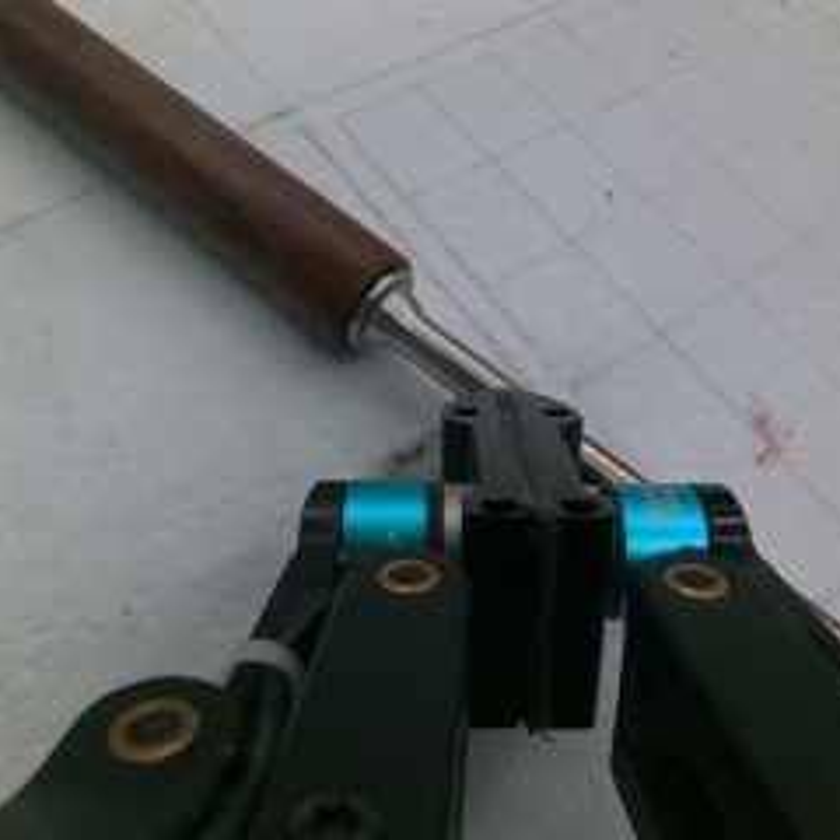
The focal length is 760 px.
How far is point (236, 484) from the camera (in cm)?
10.8
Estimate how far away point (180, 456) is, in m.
0.11
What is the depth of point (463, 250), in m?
0.13
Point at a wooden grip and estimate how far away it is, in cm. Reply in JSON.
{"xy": [292, 243], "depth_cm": 11.5}
